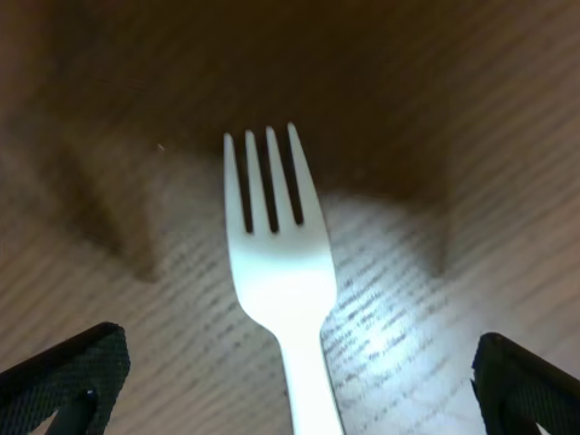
The depth of the spot at pixel (22, 123) is 9.5 centimeters.
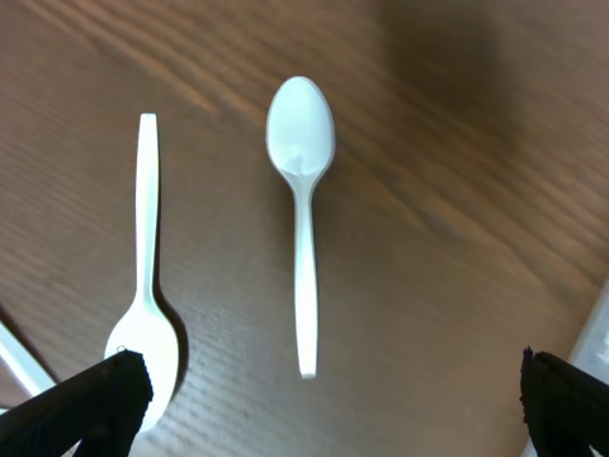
The depth of the spot at pixel (401, 105) is 24.5 centimeters.
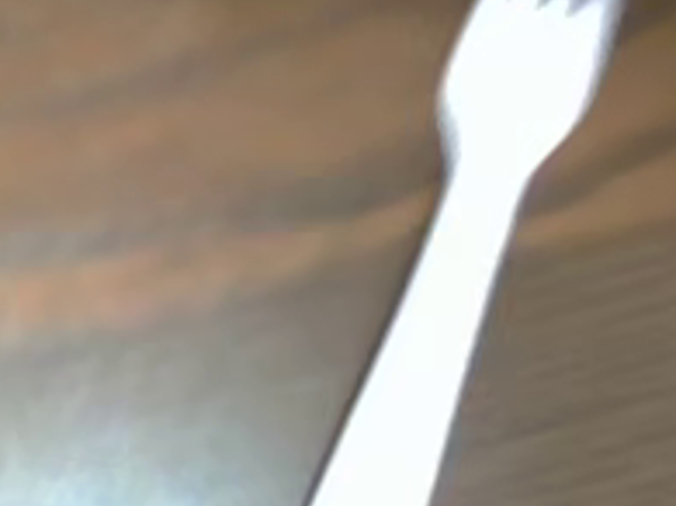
The depth of the spot at pixel (587, 32) is 22.6 centimeters.
